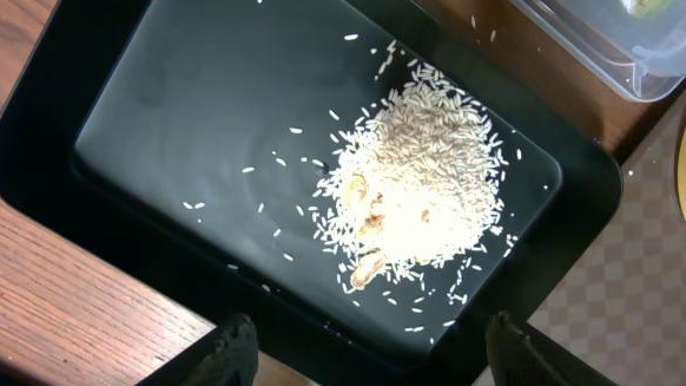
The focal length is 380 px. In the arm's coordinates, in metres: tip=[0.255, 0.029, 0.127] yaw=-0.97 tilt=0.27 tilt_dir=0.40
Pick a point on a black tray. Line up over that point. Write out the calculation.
Black tray: at (103, 187)
Spot straight below the gripper: (355, 213)
Offset right in the image ≈ -0.147 m
Offset up in the image ≈ 0.014 m
Image right, in the arm's axes = (cos(yaw), sin(yaw)) = (cos(-0.97), sin(-0.97)) = (0.565, -0.825)
Image up, in the arm's axes = (-sin(yaw), cos(yaw)) = (0.825, 0.565)
Move = offset right * image right + offset up * image up = -0.147 * (0.565, -0.825) + 0.014 * (0.825, 0.565) = (-0.072, 0.129) m
Target = tip + move = (0.255, 0.029) + (-0.072, 0.129) = (0.183, 0.158) m
Length of the move = sqrt((-0.072)^2 + 0.129^2) = 0.148 m
Lined up already (within 0.02 m)? 0.148 >= 0.02, so no
